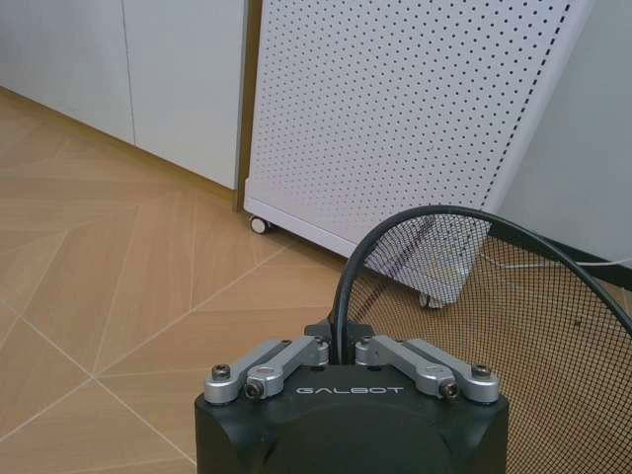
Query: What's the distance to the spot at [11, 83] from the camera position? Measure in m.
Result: 1.43 m
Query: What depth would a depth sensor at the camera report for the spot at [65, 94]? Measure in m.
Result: 1.27 m
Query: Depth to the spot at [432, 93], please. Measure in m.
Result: 0.66 m
